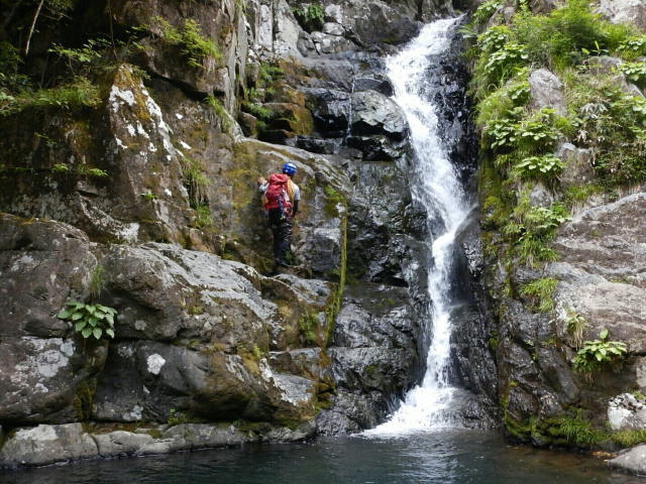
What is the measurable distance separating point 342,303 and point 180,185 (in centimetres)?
385

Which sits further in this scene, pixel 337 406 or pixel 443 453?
pixel 337 406

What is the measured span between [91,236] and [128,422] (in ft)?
9.05

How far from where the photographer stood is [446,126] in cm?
1513

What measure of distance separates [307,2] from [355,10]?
2.12 metres

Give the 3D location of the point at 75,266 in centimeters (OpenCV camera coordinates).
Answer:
(-311, 31, 633)

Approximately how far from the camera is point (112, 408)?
250 inches

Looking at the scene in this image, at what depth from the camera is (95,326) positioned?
6.22m

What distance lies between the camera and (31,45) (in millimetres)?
9508

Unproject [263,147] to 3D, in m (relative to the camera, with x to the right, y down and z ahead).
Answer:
(-1.27, -2.03, 10.84)

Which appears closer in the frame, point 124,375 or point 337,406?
point 124,375

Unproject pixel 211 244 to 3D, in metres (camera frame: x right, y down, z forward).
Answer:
(-1.96, 0.04, 8.84)

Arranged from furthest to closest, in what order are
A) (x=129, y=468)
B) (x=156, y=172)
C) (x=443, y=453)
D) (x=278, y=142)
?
1. (x=278, y=142)
2. (x=156, y=172)
3. (x=443, y=453)
4. (x=129, y=468)

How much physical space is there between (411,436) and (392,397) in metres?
1.16

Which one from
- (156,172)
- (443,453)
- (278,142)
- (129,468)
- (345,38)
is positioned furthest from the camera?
(345,38)

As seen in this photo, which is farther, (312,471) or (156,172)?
(156,172)

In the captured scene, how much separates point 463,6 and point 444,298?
20.4 m

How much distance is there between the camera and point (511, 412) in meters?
7.84

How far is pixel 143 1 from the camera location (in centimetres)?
976

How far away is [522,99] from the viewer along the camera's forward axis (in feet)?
34.6

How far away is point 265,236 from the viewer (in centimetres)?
1011

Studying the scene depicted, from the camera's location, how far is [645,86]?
10.6 metres

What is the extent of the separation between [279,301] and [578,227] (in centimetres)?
530
